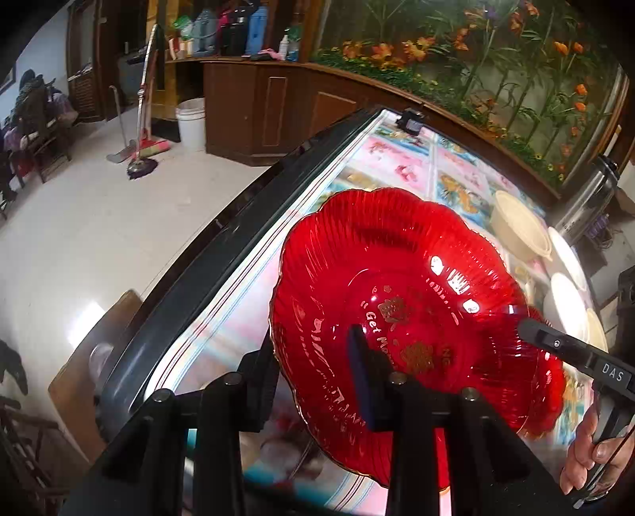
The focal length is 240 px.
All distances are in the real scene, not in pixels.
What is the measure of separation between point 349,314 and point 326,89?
1381 millimetres

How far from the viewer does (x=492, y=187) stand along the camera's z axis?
44.4cm

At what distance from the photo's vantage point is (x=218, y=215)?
0.24 m

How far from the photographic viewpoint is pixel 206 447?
0.151ft

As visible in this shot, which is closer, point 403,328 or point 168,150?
point 403,328

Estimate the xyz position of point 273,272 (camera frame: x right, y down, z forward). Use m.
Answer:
(-0.037, 0.004, 0.204)

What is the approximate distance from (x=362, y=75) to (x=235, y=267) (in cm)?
132.8

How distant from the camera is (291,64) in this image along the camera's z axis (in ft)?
3.25

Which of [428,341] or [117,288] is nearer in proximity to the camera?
[428,341]

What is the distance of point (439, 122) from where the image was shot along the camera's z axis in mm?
988

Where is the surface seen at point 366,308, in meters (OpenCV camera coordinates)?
(0.035, 0.029, 0.171)

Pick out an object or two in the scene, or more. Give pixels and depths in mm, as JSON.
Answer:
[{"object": "scalloped red plate", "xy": [397, 318], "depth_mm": 176}, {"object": "picture-printed tabletop", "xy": [401, 167], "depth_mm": 366}]

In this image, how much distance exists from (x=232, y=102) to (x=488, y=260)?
5.072 feet

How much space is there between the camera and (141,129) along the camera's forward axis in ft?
4.58

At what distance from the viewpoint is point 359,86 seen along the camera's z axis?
1.02 metres

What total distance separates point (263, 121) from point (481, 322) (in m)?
1.52

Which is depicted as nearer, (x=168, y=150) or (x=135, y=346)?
(x=135, y=346)

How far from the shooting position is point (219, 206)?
124.9cm
